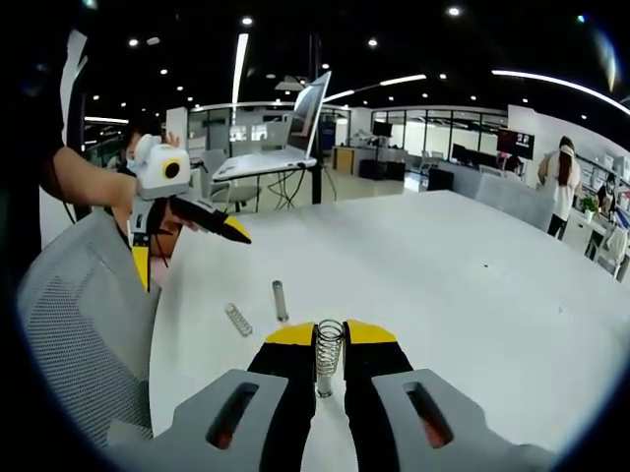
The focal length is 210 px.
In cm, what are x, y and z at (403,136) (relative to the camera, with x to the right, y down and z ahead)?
(229.2, -276.6, 530.2)

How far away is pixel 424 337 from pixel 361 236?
0.949ft

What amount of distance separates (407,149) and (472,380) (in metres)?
6.204

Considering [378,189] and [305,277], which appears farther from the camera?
[378,189]

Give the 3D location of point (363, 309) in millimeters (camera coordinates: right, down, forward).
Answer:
(54, 107, 268)

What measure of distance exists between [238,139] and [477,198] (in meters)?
5.662

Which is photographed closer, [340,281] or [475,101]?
[340,281]

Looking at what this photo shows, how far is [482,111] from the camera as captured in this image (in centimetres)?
361.6

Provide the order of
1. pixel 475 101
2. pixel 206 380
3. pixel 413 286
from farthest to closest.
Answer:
pixel 475 101 → pixel 413 286 → pixel 206 380

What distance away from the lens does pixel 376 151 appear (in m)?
4.844

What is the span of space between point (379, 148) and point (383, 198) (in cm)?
478.9

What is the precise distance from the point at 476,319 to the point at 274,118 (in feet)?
20.085

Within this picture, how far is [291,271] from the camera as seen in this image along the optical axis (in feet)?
1.129

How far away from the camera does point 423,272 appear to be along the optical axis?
0.342m

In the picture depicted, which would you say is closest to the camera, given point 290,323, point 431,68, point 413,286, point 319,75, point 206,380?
point 206,380

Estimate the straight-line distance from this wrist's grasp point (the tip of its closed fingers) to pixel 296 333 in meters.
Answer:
0.041

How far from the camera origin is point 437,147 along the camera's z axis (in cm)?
487.7

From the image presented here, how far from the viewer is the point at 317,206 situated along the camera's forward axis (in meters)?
0.658

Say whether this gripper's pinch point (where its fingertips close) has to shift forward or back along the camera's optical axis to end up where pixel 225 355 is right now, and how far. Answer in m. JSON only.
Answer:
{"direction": "forward", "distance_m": 0.061}

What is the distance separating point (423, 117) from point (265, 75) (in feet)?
14.614

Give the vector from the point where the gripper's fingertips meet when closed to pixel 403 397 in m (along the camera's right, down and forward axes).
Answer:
(0.019, -0.012, -0.082)

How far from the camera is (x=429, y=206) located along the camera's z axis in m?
0.713

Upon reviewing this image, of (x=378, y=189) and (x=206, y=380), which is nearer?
(x=206, y=380)

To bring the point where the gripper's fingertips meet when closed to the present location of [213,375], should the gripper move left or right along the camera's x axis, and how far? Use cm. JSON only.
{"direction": "left", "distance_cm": 12.2}

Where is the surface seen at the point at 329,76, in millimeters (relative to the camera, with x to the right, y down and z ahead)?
(13, -386, 414)

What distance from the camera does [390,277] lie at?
0.331m

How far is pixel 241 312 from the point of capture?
25.2 centimetres
